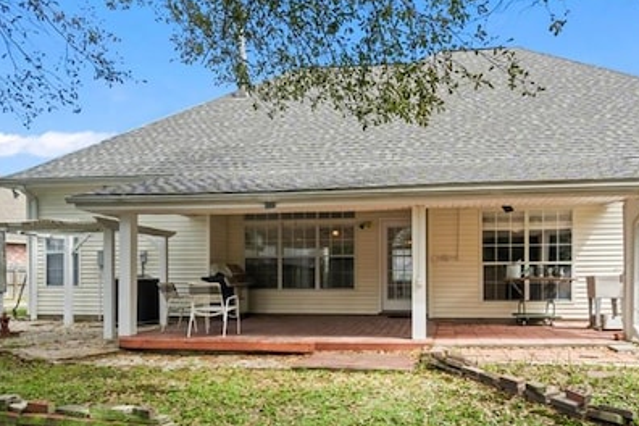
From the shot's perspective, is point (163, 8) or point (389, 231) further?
point (389, 231)

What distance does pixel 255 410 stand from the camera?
5.09 m

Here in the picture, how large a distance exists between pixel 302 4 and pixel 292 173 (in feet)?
14.7

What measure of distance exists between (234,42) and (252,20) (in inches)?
24.5

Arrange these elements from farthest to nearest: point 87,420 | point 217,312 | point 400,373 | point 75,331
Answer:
point 75,331 > point 217,312 > point 400,373 > point 87,420

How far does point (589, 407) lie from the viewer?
4.24m

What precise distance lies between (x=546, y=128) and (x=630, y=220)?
3383mm

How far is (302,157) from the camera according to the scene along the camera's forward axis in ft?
34.9

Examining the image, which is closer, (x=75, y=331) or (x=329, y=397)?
(x=329, y=397)

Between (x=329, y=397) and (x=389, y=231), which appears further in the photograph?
(x=389, y=231)

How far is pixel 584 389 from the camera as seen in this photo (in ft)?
16.8

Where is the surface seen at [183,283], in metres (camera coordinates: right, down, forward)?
(-3.17, 1.68, 11.90)

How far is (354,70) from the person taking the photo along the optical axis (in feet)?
19.3

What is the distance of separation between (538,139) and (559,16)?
593cm

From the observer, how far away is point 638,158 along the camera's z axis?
9168 mm

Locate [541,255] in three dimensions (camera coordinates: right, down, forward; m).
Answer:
(4.83, 0.93, 10.07)

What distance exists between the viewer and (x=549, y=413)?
176 inches

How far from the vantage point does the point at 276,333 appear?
29.5 ft

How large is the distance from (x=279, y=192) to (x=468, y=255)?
4726 millimetres

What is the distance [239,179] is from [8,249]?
75.7 ft

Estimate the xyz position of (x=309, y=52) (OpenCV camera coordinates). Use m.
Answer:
(-0.09, -1.86, 5.84)

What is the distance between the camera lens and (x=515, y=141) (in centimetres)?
984

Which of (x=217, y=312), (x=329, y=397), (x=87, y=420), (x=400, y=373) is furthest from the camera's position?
(x=217, y=312)
